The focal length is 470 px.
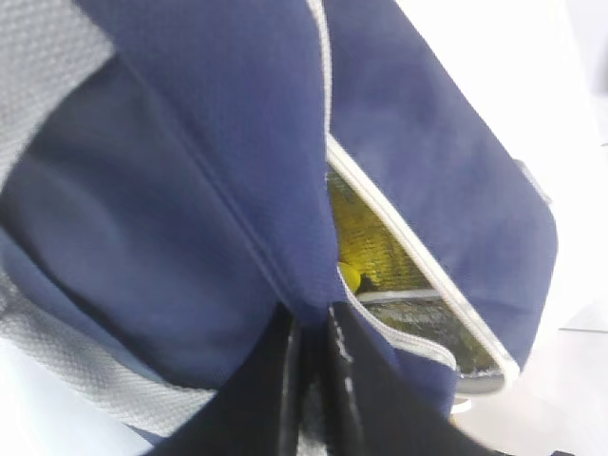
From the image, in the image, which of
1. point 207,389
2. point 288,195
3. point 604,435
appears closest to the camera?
point 288,195

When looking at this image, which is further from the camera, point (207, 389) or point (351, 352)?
point (207, 389)

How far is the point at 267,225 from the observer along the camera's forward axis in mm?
96

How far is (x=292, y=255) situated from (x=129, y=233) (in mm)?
42

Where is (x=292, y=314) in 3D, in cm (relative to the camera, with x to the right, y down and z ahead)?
(-0.3, 2.3, 10.6)

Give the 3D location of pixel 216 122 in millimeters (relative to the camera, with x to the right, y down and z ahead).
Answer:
(-17, -18, 91)

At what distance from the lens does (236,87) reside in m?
0.091

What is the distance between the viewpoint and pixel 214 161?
0.303 ft

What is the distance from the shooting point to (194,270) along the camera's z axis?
11.6cm

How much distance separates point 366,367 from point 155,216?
0.059 meters

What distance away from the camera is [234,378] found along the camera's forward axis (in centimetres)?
8.3

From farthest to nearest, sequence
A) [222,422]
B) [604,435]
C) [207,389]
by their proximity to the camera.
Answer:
1. [604,435]
2. [207,389]
3. [222,422]

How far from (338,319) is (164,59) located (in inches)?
2.54

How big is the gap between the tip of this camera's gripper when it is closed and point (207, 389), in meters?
0.036

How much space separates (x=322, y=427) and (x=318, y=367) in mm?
13

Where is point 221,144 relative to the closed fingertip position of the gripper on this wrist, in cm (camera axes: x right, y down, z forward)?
(-1.9, -4.9, -2.8)

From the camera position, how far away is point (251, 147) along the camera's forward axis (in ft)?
0.306

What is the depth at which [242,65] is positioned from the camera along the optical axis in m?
0.092

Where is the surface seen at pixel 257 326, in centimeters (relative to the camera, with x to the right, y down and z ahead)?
(-1.2, 2.9, 12.1)

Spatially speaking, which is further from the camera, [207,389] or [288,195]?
[207,389]

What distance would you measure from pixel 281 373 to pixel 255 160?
0.041 m

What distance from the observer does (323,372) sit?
105 millimetres

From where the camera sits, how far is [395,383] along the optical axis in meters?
0.080

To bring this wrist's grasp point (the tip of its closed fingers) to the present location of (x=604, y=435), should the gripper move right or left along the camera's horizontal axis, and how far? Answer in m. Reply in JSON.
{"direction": "right", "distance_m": 0.392}

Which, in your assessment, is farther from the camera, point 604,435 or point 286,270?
point 604,435
